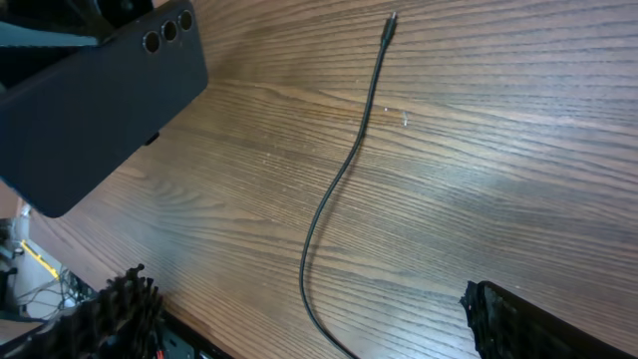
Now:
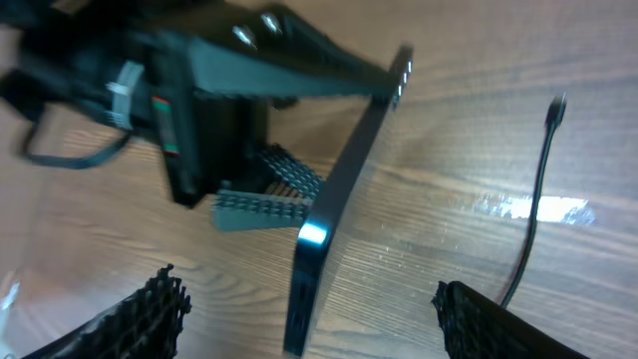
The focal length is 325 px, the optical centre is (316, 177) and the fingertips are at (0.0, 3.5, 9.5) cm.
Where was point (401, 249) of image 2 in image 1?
[277, 155]
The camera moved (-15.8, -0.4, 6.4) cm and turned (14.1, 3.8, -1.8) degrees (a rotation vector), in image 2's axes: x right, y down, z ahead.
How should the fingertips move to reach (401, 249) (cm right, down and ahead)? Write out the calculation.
In image 1: (277, 155)
Lens distortion: small
Without the rotation = (277, 155) rotated by (-14.1, -3.8, 1.8) degrees = (254, 234)
Parallax in x = 254 - 401 = -147 px
Pixels from centre = 254 - 316 = -62 px
Depth = (focal length * move right - pixels from centre * move ahead) / parallax = (325 * (-15.8) - (-62) * 6.4) / (-147) = (-5135 - (-396.8)) / (-147) = -4738.2 / (-147) = 32.2 cm
Right of the camera = (x - centre x) * depth / focal length = (401 - 316) * 32.2 / 325 = 8.4 cm
Down from the camera = (y - centre y) * depth / focal length = (249 - 177) * 32.2 / 325 = 7.1 cm
Offset = (right, down, depth) - fingertips = (8.4, 7.1, 32.2) - (0.0, 3.5, 9.5) = (8.4, 3.6, 22.7) cm
Would the fingertips close on that exact spot? no
